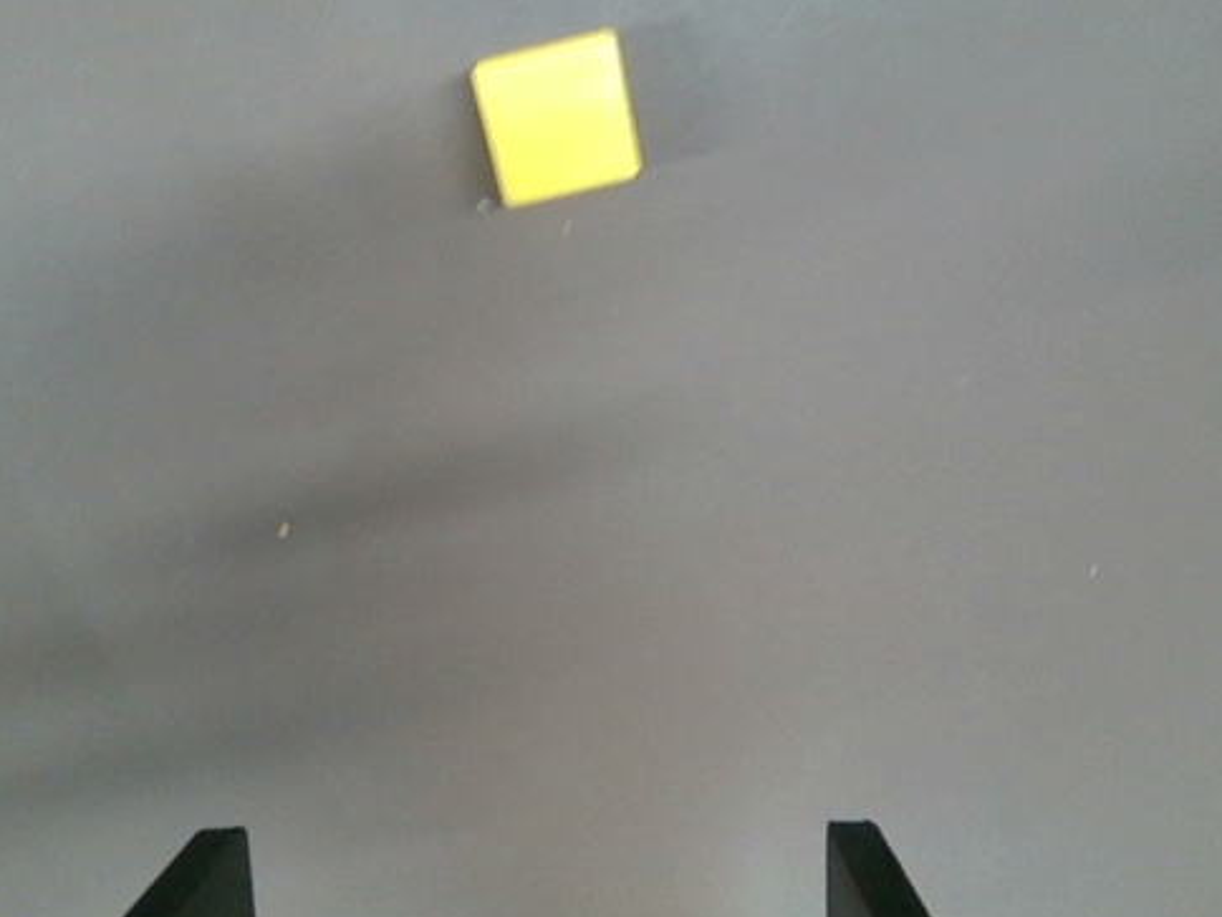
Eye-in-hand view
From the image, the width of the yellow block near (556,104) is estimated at fifty-two millimetres.
